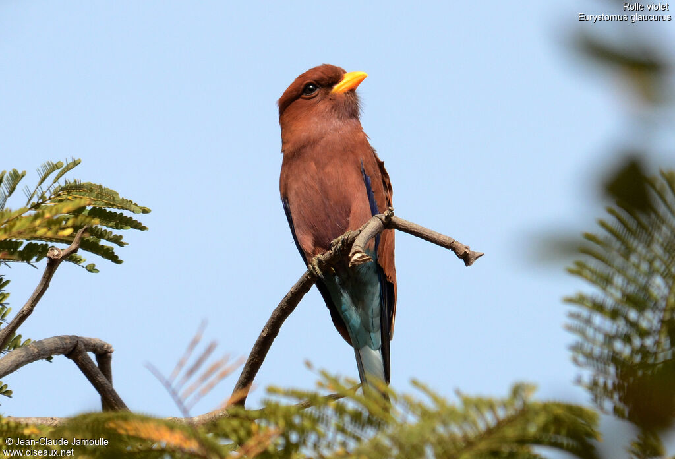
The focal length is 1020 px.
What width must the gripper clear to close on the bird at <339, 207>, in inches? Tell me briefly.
I'd put it at 3.2 in.
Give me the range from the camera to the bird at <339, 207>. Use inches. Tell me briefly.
It's roughly 30.5 in from the lens.
